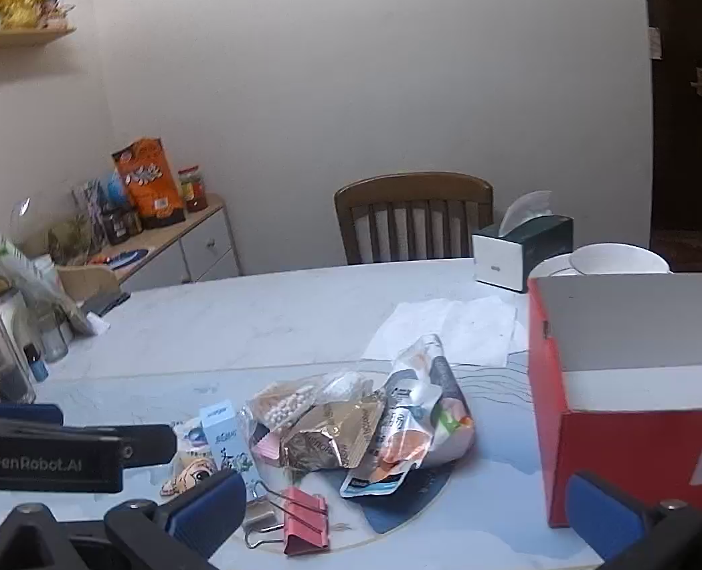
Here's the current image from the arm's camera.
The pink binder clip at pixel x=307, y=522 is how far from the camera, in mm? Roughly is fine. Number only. 337
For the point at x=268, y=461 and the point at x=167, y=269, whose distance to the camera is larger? point at x=167, y=269
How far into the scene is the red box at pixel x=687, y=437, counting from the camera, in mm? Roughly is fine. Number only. 244
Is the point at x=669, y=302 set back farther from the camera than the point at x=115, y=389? no
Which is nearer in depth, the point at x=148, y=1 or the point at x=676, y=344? point at x=676, y=344
